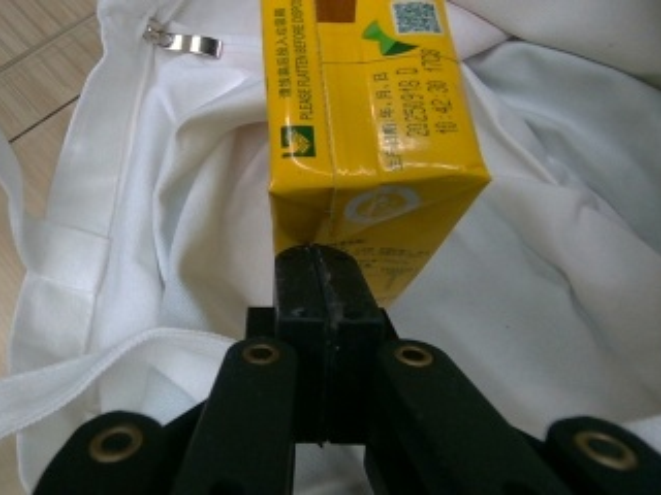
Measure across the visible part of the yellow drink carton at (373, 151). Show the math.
Real size ≈ 4.0 cm
Endpoints: (272, 156), (478, 146)
Size in the image = √((478 - 272)² + (156 - 146)²) = 206 px
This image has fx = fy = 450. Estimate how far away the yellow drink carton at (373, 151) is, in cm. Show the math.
Depth = focal length · real size / size in the image = 450 · 4.0 / 206 = 8.7 cm
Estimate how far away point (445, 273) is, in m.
0.178
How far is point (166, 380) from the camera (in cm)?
14.0
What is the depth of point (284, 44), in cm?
9.8
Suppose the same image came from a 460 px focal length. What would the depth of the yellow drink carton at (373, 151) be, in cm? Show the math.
Depth = focal length · real size / size in the image = 460 · 4.0 / 206 = 8.9 cm
